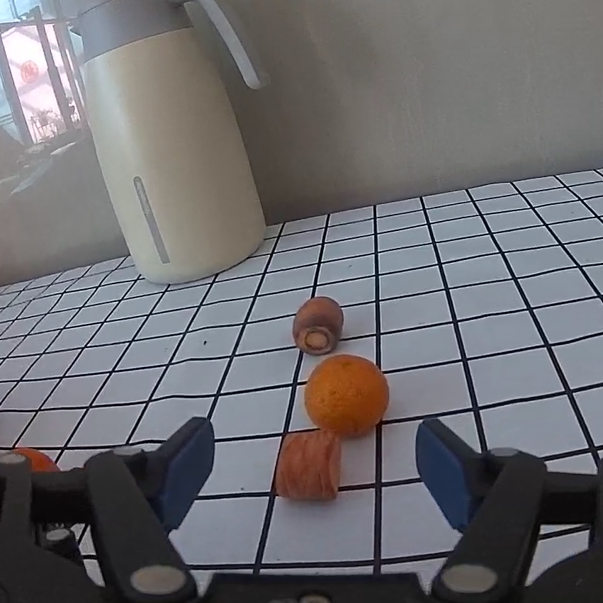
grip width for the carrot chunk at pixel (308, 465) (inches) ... 1.1
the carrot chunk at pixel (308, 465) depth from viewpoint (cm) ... 20.6
